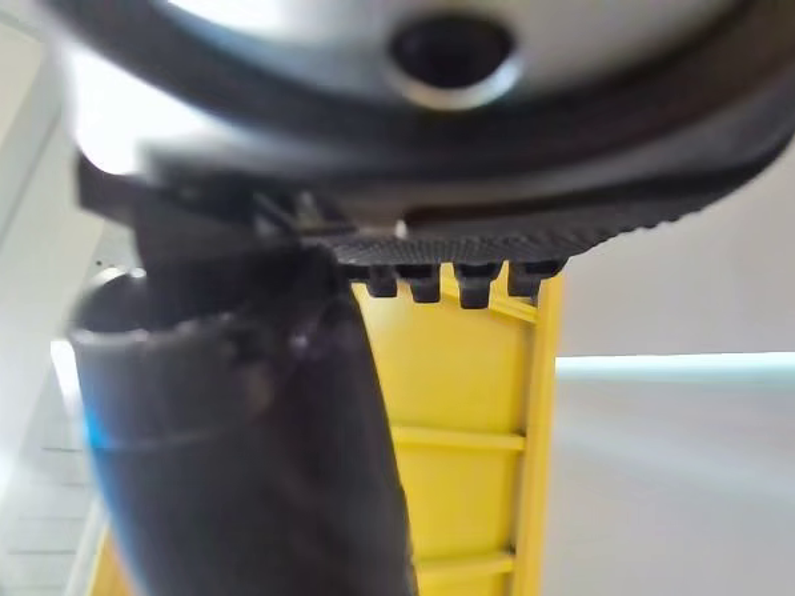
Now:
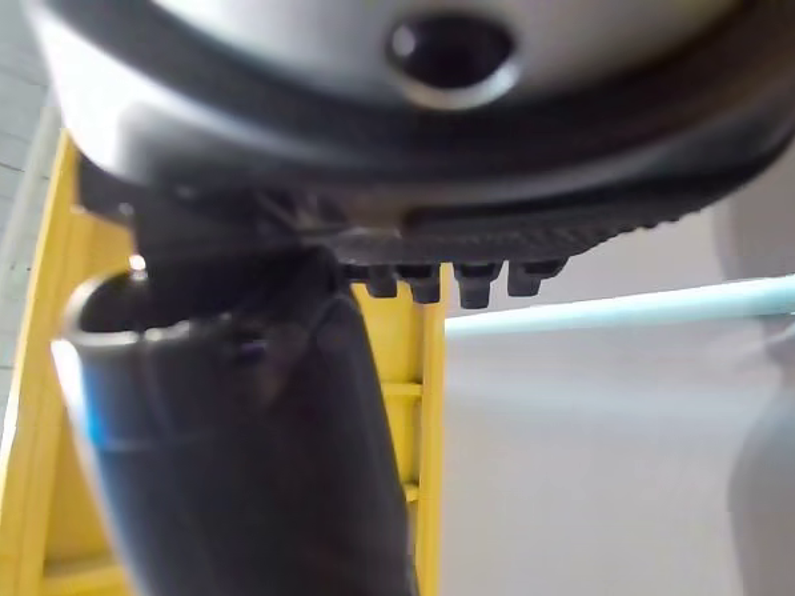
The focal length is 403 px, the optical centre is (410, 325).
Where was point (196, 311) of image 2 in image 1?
on the gripper
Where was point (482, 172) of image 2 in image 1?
on the gripper
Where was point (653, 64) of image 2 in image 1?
on the gripper
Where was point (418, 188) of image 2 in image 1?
moved
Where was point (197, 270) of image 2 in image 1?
on the gripper
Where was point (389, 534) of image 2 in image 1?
on the gripper
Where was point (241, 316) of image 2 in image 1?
on the gripper
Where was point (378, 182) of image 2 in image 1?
moved
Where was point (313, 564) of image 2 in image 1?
on the gripper
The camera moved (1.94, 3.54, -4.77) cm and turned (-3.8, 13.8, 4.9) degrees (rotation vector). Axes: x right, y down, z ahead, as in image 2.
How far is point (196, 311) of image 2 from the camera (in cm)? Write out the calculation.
Match in image 1: it moves with the camera, so can't triangulate
Depth by eye ≈ 5.3 cm
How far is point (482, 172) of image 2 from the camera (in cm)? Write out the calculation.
Match in image 1: it moves with the camera, so can't triangulate
Depth by eye ≈ 6.2 cm
